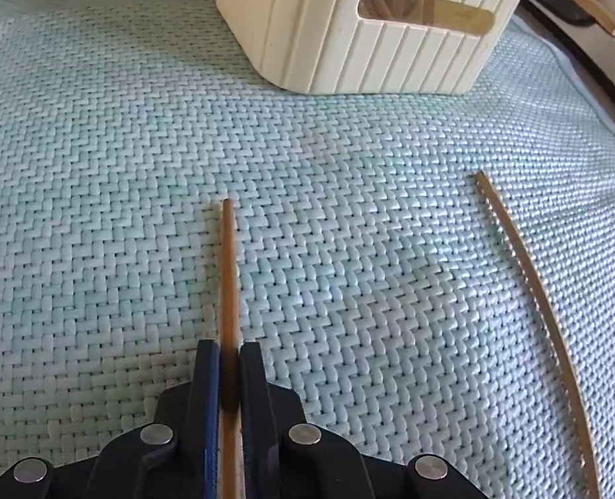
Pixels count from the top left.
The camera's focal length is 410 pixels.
Input: For the thin wooden chopstick @ (227, 277) and the spot at pixel (447, 286), whose distance to the camera is larger?
A. the spot at pixel (447, 286) B. the thin wooden chopstick @ (227, 277)
Output: A.
Input: Could you estimate how far the spot at pixel (401, 117) is from the camera?
A. 34.9 in B. 71.2 in C. 17.1 in D. 8.4 in
Output: D.
Input: Is the spot at pixel (400, 244) more than 5 in from where the picture was taken?
A. No B. Yes
Output: B.
Input: Measure how far the thin wooden chopstick @ (227, 277) and the spot at pixel (401, 117) are from each other.
A. 2.3 in B. 8.3 in C. 3.5 in D. 5.4 in
Output: D.
Input: How far is the spot at pixel (205, 459) from where the picture was taken?
A. 2.8 in B. 4.9 in C. 8.5 in D. 1.6 in
Output: A.
